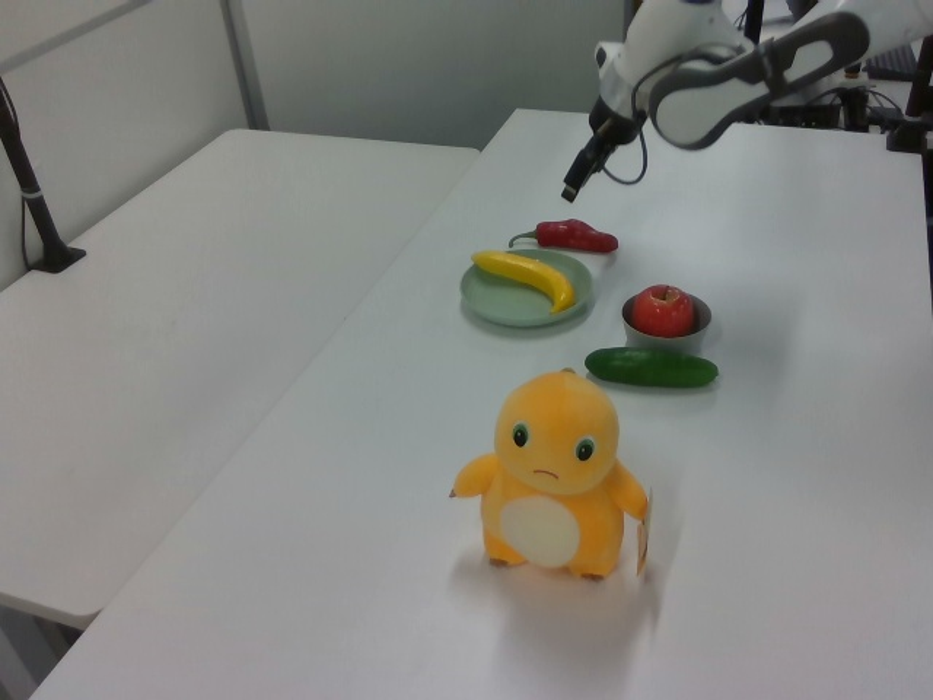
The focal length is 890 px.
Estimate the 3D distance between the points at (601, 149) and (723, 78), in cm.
26.3
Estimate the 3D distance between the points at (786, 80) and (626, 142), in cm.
29.0
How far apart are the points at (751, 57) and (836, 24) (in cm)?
9.1
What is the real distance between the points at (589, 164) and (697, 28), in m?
0.232
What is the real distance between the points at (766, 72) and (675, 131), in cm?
12.2
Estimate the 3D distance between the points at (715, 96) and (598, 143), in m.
0.246
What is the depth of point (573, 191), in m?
1.298
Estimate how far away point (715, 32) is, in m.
1.079
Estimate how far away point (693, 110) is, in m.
1.034
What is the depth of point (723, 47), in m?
1.080
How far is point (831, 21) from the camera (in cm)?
92.9
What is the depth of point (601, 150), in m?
1.249
